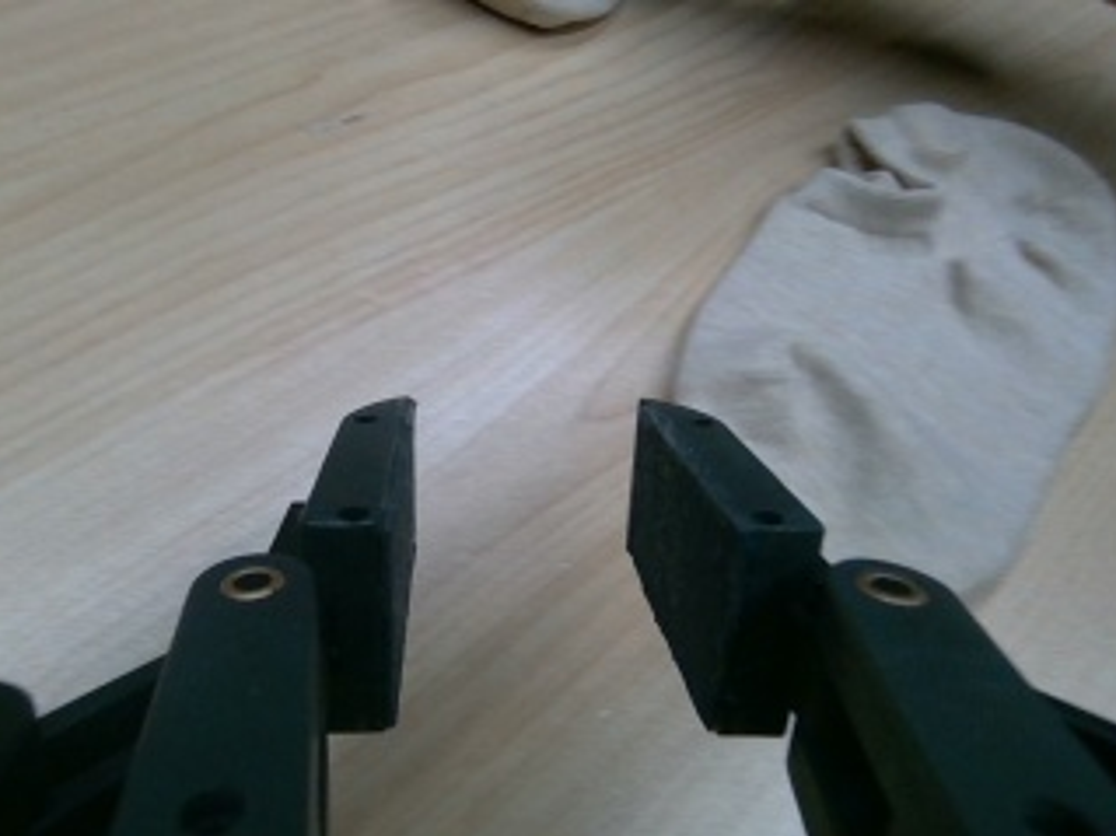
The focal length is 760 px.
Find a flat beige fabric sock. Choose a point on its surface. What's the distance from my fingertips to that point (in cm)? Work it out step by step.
Where the fingertips would meet: at (516, 470), depth ≈ 11.4 cm
Flat beige fabric sock: at (939, 316), depth ≈ 18.9 cm
Ahead = object depth - fingertip depth = 18.9 - 11.4 = 7.5 cm
Right of the fingertips ≈ 11.3 cm
Down from the fingertips ≈ -3.4 cm
Straight-line distance = √(ahead² + right² + down²) = √(7.5² + 11.3² + (-3.4)²) = 14.0 cm
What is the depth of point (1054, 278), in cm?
19.8
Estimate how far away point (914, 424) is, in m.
0.17
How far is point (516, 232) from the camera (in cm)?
19.4
